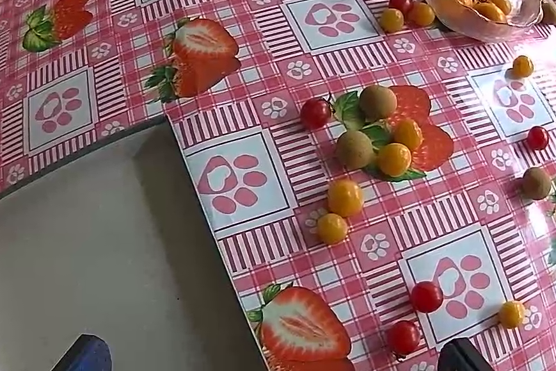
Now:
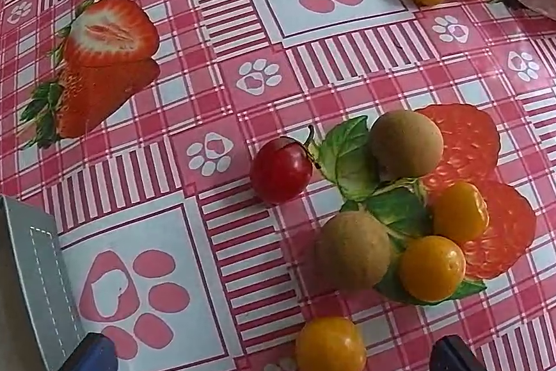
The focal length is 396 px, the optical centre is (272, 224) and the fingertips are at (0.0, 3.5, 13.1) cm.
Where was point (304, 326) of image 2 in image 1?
[330, 187]
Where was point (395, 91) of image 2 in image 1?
[372, 79]
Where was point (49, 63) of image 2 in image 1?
[162, 54]
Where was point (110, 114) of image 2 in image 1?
[213, 85]
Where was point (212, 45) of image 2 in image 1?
[271, 52]
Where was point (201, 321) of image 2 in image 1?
[273, 190]
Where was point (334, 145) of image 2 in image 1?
[341, 104]
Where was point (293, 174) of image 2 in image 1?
[322, 116]
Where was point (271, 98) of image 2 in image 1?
[306, 81]
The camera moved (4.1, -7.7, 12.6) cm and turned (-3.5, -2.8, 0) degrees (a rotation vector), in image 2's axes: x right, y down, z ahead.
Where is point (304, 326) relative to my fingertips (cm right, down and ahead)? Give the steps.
In image 1: (330, 187)
Lens distortion: small
Corrected for the turn = (330, 187) rotated by (3.5, 2.8, 0) degrees = (350, 162)
Disparity in y = 162 - 326 = -164 px
Pixels from centre = 162 - 224 = -62 px
Depth = (focal length * move down - pixels from centre * move ahead) / disparity = (396 * (-7.7) - (-62) * 12.6) / (-164) = (-3049.2 - (-781.2)) / (-164) = -2268 / (-164) = 13.8 cm
Right of the camera = (x - centre x) * depth / focal length = (304 - 272) * 13.8 / 396 = 1.1 cm
Down from the camera = (y - centre y) * depth / focal length = (326 - 224) * 13.8 / 396 = 3.6 cm
Offset = (right, down, depth) - fingertips = (1.1, 3.6, 13.8) - (0.0, 3.5, 13.1) = (1.1, 0.1, 0.7) cm
Between the fingers? maybe
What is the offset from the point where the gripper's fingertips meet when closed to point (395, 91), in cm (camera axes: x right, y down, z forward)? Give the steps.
In image 1: (372, 79)
Lens distortion: too large to triangulate
Depth by eye ≈ 15.7 cm
Right of the camera ≈ 5.3 cm
Down from the camera ≈ -5.7 cm
Offset = (right, down, depth) - fingertips = (5.3, -5.7, 15.7) - (0.0, 3.5, 13.1) = (5.3, -9.2, 2.6) cm
Between the fingers? no
